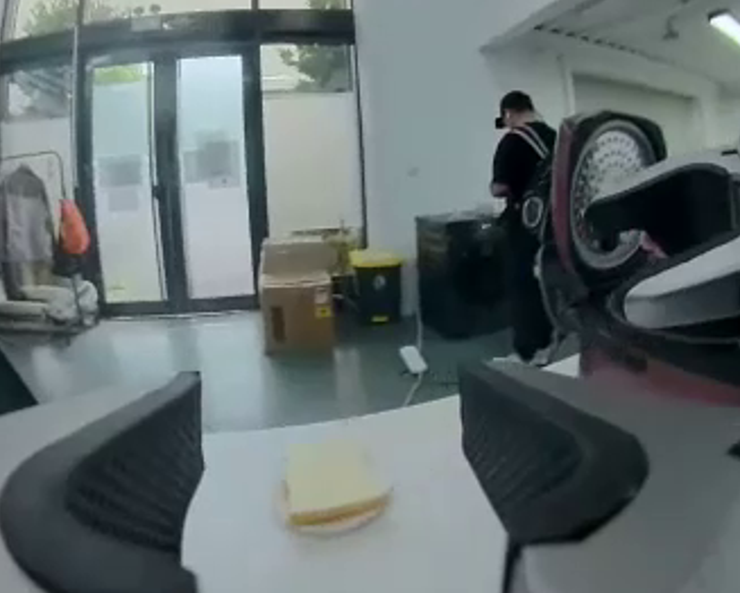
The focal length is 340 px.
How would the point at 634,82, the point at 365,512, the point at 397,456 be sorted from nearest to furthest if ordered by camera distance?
the point at 365,512
the point at 397,456
the point at 634,82

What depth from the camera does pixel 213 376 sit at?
80.74 inches

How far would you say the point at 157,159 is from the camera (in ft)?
7.840

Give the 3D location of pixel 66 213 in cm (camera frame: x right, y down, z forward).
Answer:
(-225.7, -48.3, 193.9)

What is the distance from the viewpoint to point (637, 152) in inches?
18.07

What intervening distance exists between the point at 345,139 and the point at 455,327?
5.974ft

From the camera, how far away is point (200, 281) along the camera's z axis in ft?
9.257

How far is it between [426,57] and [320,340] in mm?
2522

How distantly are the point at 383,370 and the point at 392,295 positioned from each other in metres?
0.713

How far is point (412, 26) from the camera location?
2.394 m

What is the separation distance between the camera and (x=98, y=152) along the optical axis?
2.220 m

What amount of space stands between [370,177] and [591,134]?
2594 millimetres

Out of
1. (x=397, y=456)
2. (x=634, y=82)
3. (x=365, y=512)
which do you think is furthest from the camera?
(x=634, y=82)

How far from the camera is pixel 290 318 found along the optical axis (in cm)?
223.7

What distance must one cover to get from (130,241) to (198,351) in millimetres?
1222

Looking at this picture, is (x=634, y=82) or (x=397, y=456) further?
(x=634, y=82)

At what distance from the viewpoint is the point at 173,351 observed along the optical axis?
2277mm

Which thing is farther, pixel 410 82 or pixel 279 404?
pixel 410 82

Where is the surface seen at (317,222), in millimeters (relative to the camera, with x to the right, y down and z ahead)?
(-457, -639, 2948)

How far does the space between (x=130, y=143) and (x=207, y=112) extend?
2.440 ft

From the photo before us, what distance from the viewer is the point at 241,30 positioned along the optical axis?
218.6 cm

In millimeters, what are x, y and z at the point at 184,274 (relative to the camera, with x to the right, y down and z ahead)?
(-1608, -127, 2752)

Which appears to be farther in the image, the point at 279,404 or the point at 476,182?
the point at 476,182
